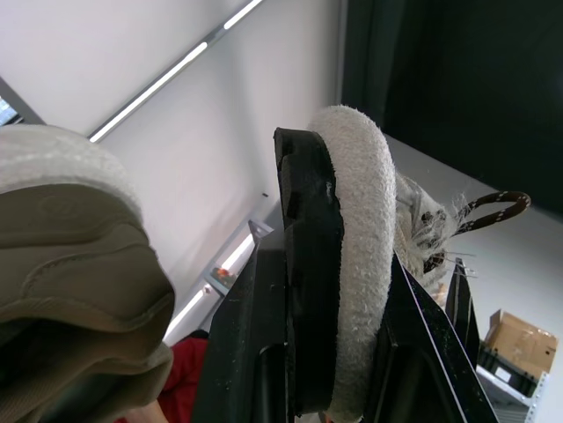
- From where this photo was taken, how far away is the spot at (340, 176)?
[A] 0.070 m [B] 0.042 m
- [A] 0.070 m
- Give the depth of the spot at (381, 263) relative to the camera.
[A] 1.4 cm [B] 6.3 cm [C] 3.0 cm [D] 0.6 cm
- [B] 6.3 cm
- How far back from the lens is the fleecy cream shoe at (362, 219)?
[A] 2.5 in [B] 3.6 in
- [A] 2.5 in
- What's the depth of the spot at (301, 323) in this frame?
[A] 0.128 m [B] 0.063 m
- [B] 0.063 m
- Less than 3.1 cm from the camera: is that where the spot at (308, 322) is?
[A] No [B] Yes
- [A] No
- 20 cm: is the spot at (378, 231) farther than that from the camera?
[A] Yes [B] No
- [B] No
